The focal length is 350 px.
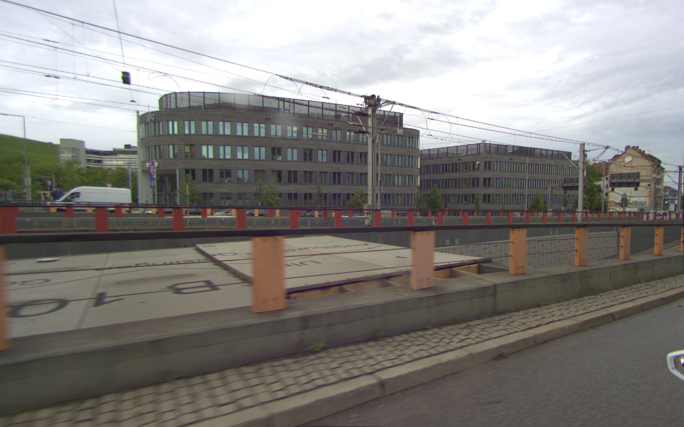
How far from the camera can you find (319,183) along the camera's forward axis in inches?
1957

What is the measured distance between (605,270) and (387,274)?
4409 millimetres

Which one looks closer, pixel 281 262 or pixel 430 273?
pixel 281 262

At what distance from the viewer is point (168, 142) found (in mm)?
55532

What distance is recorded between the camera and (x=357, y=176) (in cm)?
6432

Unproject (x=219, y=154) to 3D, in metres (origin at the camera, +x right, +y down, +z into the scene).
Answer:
(-19.82, -9.36, 55.62)

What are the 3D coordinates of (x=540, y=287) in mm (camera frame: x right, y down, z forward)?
(3059, 1066, 5463)

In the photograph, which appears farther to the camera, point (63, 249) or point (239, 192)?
point (239, 192)

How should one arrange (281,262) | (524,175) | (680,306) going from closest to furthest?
(281,262)
(680,306)
(524,175)

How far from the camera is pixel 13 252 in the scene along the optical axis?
29.4 ft

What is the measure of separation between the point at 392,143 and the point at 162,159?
133 ft

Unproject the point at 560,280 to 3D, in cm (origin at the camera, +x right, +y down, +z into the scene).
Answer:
(356, 103, 578)

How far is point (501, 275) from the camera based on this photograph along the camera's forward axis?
4.92 m

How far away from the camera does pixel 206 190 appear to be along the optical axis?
59113 millimetres

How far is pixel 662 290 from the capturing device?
21.7 ft

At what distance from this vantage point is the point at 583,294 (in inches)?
235

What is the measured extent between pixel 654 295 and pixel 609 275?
28.5 inches

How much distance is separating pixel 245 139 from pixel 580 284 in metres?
55.7

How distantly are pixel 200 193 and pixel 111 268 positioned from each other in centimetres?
5248

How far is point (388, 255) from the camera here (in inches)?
279

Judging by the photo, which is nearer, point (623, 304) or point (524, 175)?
point (623, 304)

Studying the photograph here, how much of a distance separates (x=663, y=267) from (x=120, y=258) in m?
12.7

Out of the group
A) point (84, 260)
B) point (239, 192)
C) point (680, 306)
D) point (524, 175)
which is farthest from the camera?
point (524, 175)
